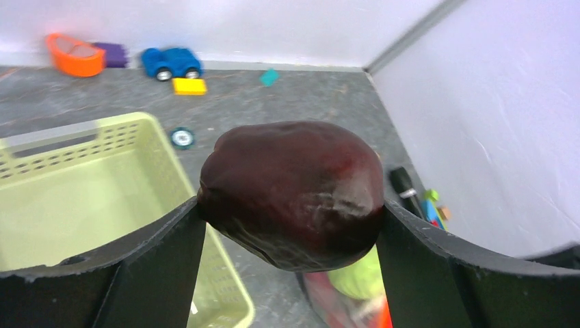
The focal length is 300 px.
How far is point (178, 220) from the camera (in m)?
0.108
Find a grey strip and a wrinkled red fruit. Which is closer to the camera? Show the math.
Grey strip: at (433, 17), depth ≈ 73.6 cm
Wrinkled red fruit: at (291, 193), depth ≈ 10.3 cm
Depths: 10.3 < 73.6
Closer to the camera: wrinkled red fruit
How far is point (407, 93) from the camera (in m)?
0.841
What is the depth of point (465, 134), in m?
0.745
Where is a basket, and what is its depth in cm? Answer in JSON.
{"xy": [93, 178], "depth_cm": 38.6}
